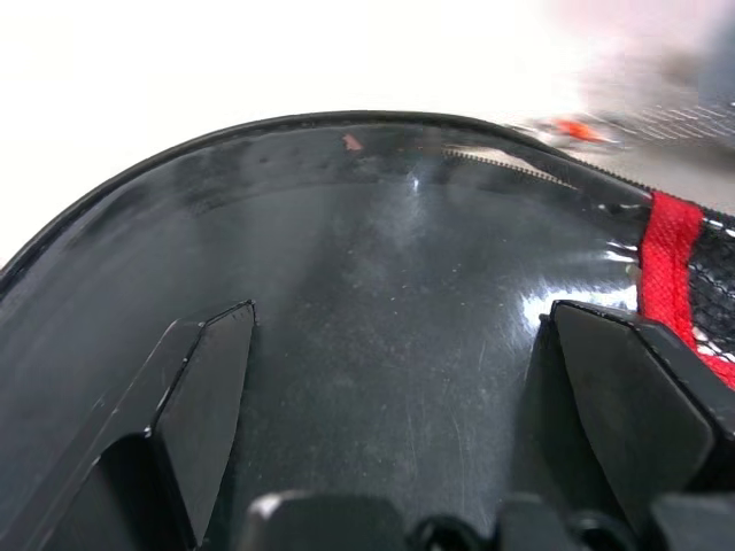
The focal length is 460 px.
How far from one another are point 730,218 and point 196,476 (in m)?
0.13

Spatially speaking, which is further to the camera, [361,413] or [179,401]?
[361,413]

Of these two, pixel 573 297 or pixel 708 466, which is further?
pixel 573 297

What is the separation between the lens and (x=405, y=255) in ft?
0.40

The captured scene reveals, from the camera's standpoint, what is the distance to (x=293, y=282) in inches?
4.55

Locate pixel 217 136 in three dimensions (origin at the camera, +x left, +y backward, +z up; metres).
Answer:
(0.045, -0.135, 0.043)

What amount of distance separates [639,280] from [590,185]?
1.19 inches

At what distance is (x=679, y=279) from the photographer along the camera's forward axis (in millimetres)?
112

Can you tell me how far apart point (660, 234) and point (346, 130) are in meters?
0.09

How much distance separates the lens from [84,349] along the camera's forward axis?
0.339 feet

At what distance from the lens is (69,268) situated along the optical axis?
0.11 m

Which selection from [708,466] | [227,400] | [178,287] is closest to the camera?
[708,466]

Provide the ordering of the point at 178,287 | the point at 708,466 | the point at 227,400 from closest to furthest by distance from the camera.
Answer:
the point at 708,466, the point at 227,400, the point at 178,287

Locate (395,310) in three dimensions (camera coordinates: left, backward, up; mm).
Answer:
(-7, -111, -8)

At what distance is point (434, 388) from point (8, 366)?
9.4 centimetres

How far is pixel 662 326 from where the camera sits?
0.247 feet

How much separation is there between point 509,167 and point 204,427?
109 mm

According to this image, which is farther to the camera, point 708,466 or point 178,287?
point 178,287

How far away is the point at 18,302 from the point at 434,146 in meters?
0.12

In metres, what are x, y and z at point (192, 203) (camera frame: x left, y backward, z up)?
(0.050, -0.129, 0.021)

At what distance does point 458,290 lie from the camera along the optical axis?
0.375 feet

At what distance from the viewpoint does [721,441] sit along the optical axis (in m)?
0.06

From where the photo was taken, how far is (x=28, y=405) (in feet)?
0.31
